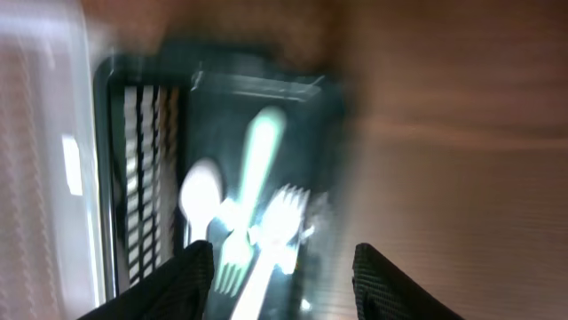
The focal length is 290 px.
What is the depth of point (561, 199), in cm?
23.2
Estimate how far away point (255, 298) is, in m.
0.283
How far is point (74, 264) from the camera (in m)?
0.297
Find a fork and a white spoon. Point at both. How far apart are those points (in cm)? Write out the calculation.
Fork: pixel (267, 125), depth ≈ 24.3 cm
White spoon: pixel (200, 194), depth ≈ 26.3 cm
Offset in the image plane ≈ 8.7 cm
Depth offset = 26.3 - 24.3 = 2.0 cm
Distance = sqrt(offset in the image plane^2 + depth offset^2) = sqrt(8.7^2 + 2.0^2) = 8.9 cm
